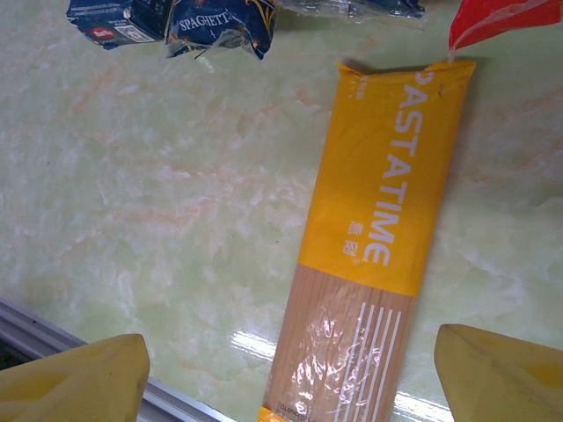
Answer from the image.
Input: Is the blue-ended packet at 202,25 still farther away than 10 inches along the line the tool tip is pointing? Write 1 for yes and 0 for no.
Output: 0
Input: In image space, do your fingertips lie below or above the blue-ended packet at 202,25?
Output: below
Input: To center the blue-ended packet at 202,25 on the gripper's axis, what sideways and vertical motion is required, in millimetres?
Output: left by 52 millimetres / up by 88 millimetres
